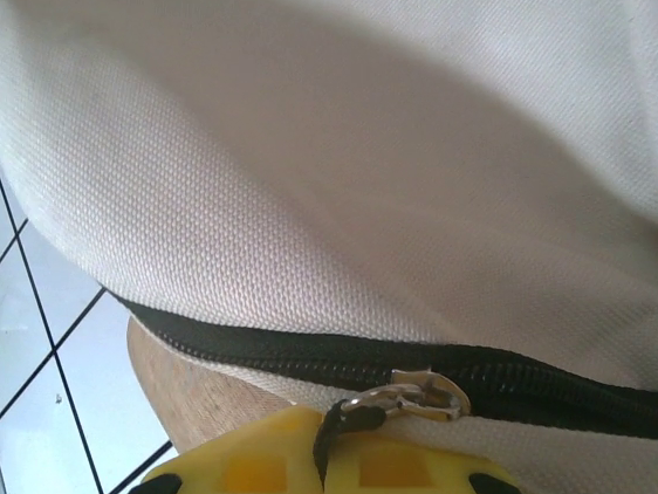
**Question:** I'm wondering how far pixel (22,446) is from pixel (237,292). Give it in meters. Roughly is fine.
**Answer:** 0.32 meters

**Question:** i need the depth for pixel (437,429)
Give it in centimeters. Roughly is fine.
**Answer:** 7 centimeters

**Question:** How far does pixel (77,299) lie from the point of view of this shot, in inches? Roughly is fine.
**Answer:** 11 inches

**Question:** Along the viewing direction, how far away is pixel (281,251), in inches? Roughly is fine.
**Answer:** 3 inches

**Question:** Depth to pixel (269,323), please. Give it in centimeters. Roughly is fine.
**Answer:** 8 centimeters

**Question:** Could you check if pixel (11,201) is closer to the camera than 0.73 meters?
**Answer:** yes

